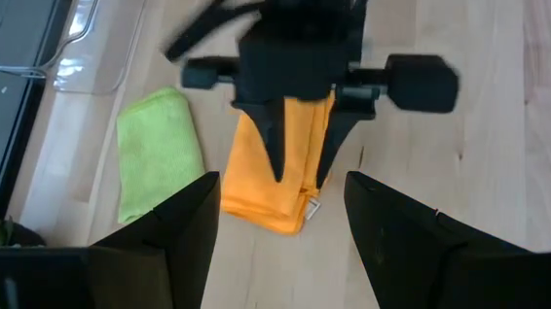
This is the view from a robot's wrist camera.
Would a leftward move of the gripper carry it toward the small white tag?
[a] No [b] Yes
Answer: a
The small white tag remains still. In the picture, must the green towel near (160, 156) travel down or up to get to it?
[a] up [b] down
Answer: b
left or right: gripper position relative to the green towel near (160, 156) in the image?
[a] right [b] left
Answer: a
